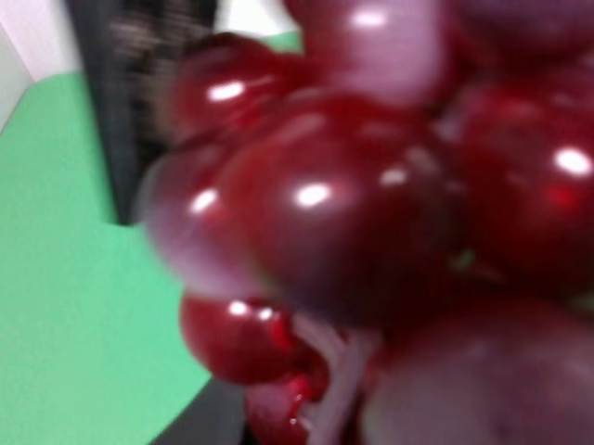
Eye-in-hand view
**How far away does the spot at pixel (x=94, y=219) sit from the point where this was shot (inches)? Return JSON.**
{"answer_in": 14.5}

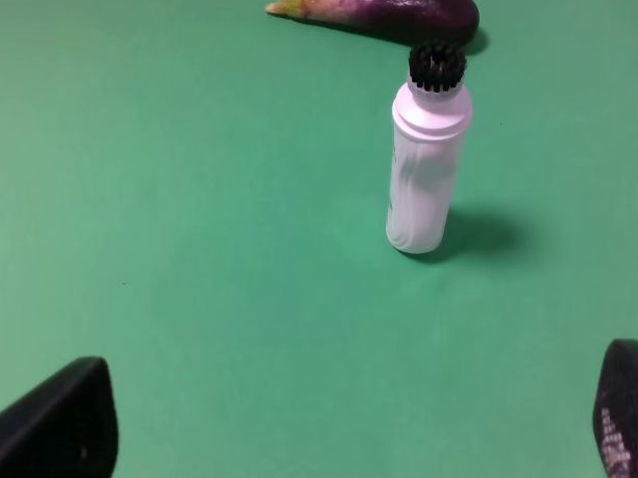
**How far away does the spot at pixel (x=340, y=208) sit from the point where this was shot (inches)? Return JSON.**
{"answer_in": 16.9}

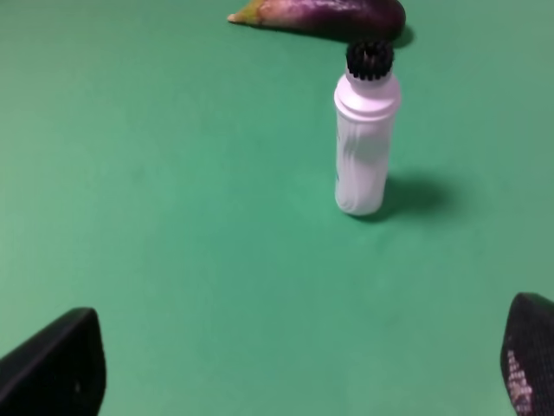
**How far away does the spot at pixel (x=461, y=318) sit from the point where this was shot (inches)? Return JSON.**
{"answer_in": 13.9}

